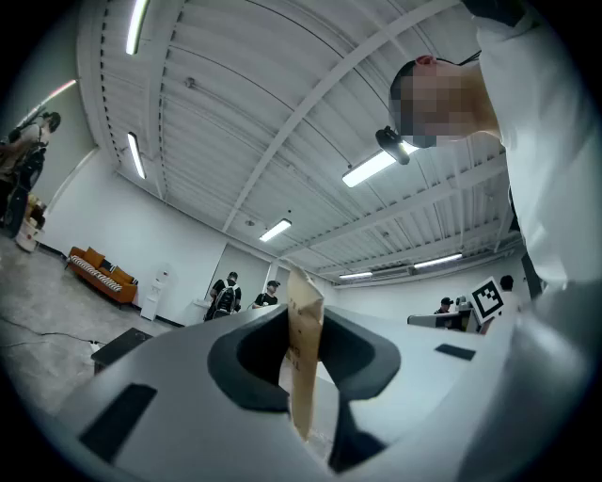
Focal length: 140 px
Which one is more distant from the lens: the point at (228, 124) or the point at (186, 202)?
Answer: the point at (186, 202)
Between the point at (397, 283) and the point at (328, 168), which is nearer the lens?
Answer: the point at (328, 168)
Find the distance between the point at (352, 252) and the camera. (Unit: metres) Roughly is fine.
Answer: 3.7 m
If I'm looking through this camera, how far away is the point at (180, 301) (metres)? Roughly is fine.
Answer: 2.6 m
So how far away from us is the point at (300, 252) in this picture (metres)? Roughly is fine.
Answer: 4.3 m
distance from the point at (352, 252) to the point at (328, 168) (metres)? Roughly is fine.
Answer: 2.6 m
